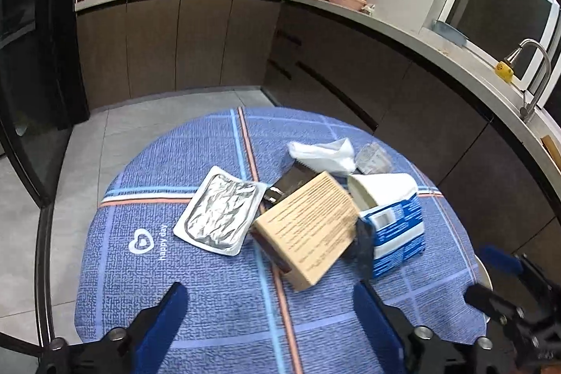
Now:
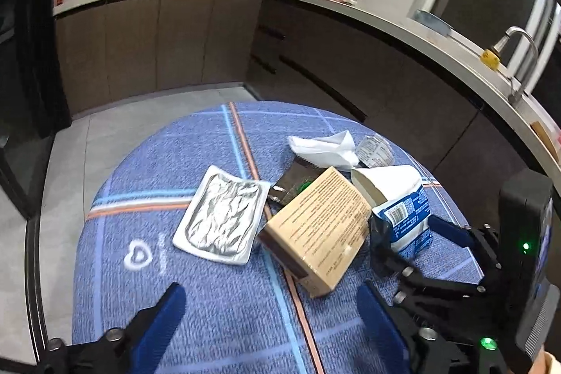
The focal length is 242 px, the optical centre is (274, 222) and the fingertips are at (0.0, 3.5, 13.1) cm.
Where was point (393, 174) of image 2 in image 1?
[387, 181]
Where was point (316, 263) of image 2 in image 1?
[298, 259]
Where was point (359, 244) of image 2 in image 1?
[345, 246]
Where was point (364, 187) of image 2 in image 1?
[359, 193]
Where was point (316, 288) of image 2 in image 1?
[298, 283]
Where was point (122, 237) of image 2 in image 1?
[128, 226]
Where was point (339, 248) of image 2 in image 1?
[323, 247]
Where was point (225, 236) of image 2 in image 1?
[220, 230]
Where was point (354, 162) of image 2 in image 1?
[351, 168]
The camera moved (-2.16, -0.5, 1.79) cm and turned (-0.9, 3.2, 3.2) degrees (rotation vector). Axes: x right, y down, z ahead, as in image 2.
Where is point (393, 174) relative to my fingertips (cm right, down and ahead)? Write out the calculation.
Same point in image 1: (387, 181)
Lens distortion: too large to triangulate
Estimated depth ≈ 26.9 cm
Right of the camera ≈ 14.9 cm
Down from the camera ≈ -6.0 cm
Offset = (right, down, depth) - fingertips = (14.9, -6.0, 26.9) - (0.0, 3.5, 13.1) = (14.9, -9.5, 13.8) cm
Would closing now pinch that exact spot? no
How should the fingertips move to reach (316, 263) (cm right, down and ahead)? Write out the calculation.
Same point in image 1: (298, 259)
Lens distortion: small
Without the rotation = (298, 259) rotated by (0.9, -3.2, -3.2) degrees = (286, 254)
Shift in x = 286 - 316 = -30 px
Pixels from centre = 286 - 274 = 12 px
Depth = (focal length · move right - pixels from centre · move ahead) / shift = (242 · (-2.16) - 12 · 1.79) / (-30) = (-522.72 - 21.48) / (-30) = -544.2 / (-30) = 18.1 cm
Right of the camera = (x - centre x) · depth / focal length = (316 - 274) · 18.1 / 242 = 3.1 cm
Down from the camera = (y - centre y) · depth / focal length = (263 - 222) · 18.1 / 242 = 3.1 cm
Offset = (right, down, depth) - fingertips = (3.1, 3.1, 18.1) - (0.0, 3.5, 13.1) = (3.1, -0.4, 5.0) cm
Would closing now pinch that exact spot? no
